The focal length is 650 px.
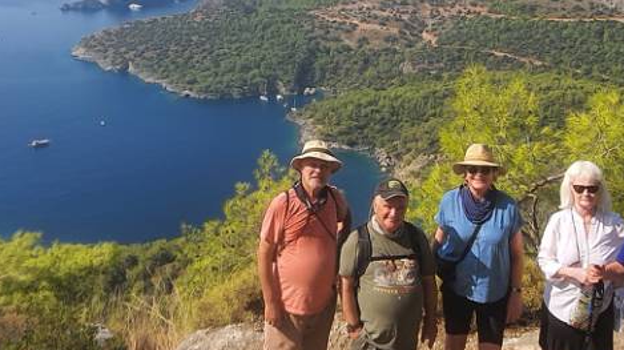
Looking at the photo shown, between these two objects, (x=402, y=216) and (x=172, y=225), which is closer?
(x=402, y=216)

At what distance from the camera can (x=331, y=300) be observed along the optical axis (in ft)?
12.0

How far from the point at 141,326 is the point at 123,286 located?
18.5 m

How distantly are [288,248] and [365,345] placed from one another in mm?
654

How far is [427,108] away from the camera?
66.5 meters

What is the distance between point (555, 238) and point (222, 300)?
149 inches

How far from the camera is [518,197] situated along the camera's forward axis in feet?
34.7

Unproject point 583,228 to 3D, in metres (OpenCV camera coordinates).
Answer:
(1.41, 0.28, 3.47)

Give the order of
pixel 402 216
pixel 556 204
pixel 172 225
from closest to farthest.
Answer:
pixel 402 216
pixel 556 204
pixel 172 225

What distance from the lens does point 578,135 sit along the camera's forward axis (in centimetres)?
1067

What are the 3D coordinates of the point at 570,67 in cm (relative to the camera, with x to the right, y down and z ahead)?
(2687, -1136, 6880)

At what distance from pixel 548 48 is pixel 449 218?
7646 centimetres

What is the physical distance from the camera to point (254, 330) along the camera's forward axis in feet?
18.8

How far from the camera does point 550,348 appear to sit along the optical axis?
143 inches

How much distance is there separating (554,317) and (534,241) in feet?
22.7

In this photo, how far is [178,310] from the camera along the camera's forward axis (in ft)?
22.3

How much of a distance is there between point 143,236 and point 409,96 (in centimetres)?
3204

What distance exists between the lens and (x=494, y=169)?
3.44m

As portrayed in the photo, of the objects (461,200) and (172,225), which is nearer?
(461,200)

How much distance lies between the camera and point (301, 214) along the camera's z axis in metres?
3.44

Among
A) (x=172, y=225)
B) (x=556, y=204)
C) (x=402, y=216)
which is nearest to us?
(x=402, y=216)

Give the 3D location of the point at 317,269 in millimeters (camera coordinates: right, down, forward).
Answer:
(20, 503, 3479)
